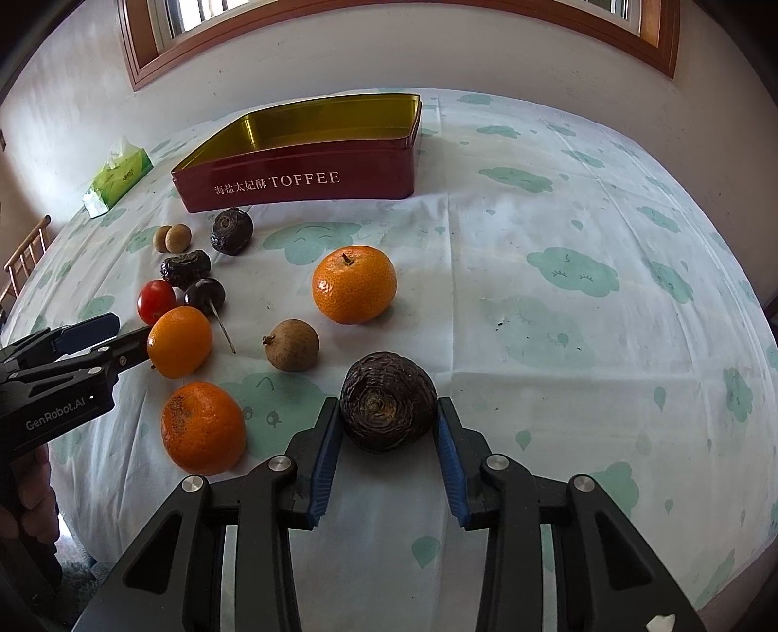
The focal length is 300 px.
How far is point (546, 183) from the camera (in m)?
0.234
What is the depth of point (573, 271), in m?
0.170
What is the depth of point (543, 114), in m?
0.385
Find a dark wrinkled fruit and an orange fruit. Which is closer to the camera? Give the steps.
Dark wrinkled fruit: pixel (387, 395), depth ≈ 10.8 cm
Orange fruit: pixel (355, 282), depth ≈ 13.4 cm
Comparison: 10.8 < 13.4
Answer: dark wrinkled fruit
